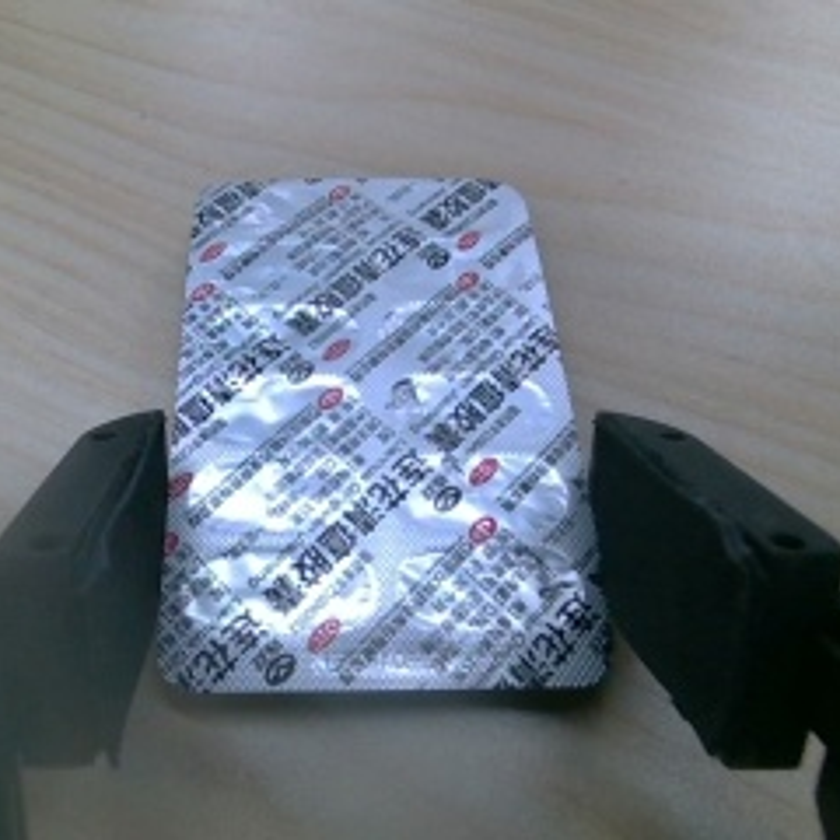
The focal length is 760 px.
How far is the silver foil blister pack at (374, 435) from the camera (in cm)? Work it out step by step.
Real span ≈ 4.8 cm
Opposite edges: (173, 435), (575, 435)
Span in the image = 575 − 173 = 402 px
Distance from the camera = focal length × real span / span in the image = 760 × 4.8 / 402 = 9.1 cm
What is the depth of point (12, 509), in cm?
11.6
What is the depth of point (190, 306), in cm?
10.0
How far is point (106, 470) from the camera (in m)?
0.08
